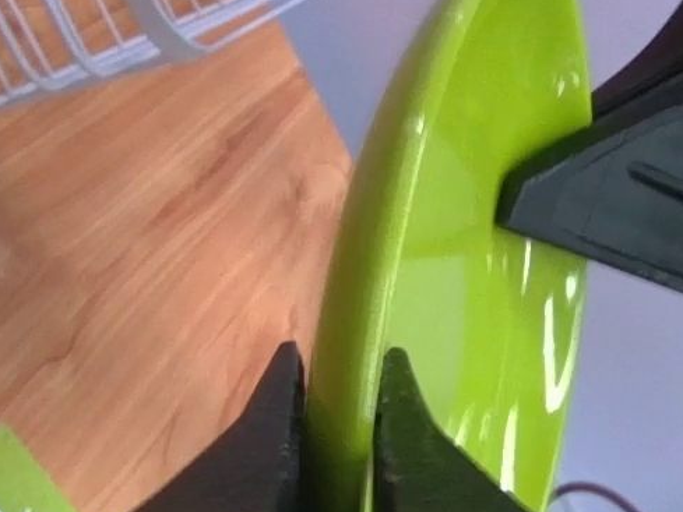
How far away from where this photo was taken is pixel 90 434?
1.189 ft

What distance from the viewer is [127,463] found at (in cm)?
37.6

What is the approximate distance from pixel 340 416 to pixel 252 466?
0.016 metres

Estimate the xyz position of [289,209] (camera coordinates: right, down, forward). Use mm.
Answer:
(-33, -29, 572)

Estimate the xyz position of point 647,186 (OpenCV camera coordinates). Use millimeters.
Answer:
(73, -17, 215)

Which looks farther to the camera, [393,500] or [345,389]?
[345,389]

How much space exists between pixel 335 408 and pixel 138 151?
1.193ft

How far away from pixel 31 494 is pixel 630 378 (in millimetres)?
606

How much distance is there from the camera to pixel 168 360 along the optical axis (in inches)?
16.52

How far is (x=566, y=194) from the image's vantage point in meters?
0.205

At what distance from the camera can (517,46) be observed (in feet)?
0.594

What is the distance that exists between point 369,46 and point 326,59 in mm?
34

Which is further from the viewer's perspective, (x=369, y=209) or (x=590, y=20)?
(x=590, y=20)

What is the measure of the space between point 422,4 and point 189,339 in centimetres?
33.7

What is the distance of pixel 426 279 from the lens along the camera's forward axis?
6.96 inches

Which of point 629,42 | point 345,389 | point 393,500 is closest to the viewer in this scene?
point 393,500

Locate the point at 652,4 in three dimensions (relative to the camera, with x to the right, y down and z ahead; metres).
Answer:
(0.214, -0.172, 0.620)

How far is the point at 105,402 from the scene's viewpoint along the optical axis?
37.6 centimetres

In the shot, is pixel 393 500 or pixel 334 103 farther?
pixel 334 103

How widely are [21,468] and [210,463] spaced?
0.718 ft

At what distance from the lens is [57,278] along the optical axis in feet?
1.226

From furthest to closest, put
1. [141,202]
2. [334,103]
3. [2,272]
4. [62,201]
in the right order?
[334,103] > [141,202] > [62,201] > [2,272]

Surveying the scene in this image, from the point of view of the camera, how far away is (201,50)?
1.003ft
